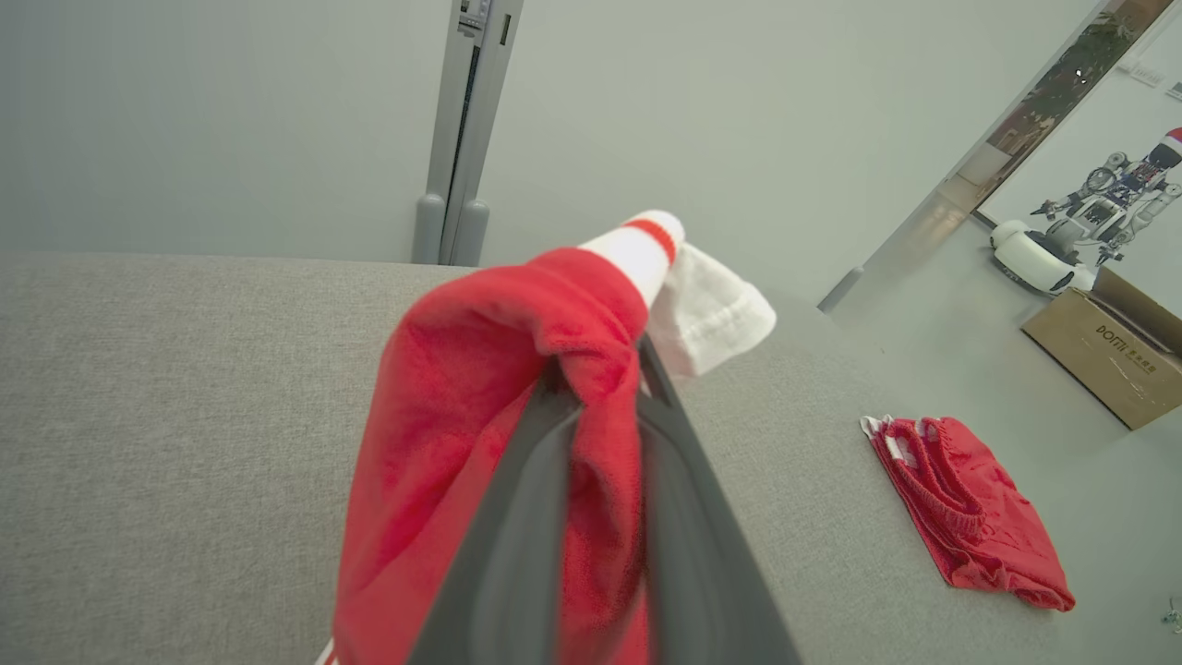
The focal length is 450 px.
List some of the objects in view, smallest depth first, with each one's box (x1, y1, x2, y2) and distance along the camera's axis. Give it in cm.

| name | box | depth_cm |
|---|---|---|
| white partition panel | [0, 0, 453, 260] | 53.6 |
| white partition panel | [479, 0, 1096, 302] | 79.7 |

